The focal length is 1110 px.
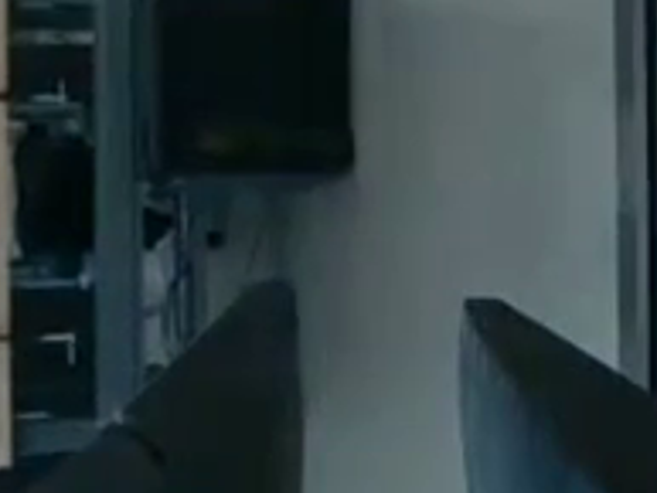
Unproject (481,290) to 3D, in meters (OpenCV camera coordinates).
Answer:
(0.295, 0.082, 2.176)

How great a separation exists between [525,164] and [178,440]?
1.977m

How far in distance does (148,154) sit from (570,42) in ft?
3.529

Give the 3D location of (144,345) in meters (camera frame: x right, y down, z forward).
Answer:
(-0.485, 0.255, 2.914)

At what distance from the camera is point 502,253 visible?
210.2 cm

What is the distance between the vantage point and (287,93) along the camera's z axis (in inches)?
102.19

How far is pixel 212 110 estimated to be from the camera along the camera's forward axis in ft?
8.349

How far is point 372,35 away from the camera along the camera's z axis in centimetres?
255.7

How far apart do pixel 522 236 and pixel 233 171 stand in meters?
0.801

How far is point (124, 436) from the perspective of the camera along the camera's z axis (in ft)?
0.247

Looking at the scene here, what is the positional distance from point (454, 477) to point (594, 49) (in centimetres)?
96.2

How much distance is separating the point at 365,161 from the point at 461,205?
1.444 feet

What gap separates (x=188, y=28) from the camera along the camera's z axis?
251.8 cm

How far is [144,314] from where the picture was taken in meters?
2.870

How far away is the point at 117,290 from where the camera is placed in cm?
268.4

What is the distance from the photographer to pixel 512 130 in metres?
2.040

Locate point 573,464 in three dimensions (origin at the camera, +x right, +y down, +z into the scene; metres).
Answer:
(0.016, 0.015, 0.077)
